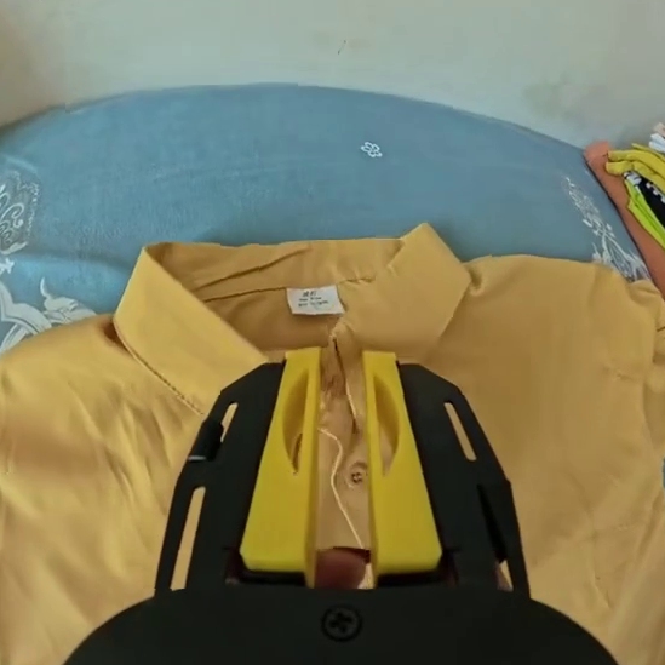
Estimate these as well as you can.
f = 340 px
Along the camera's viewing axis, the spot at <96, 597> is 168 mm out.
When the spot at <200, 74> and the spot at <124, 453> are compared by camera distance, the farther is the spot at <200, 74>.
The spot at <589, 621> appears at a camera distance of 231 mm.
The nearer to the camera, of the spot at <55, 280> and the spot at <471, 148>, is the spot at <55, 280>.
The camera sees the spot at <542, 483> at a depth of 280 mm.
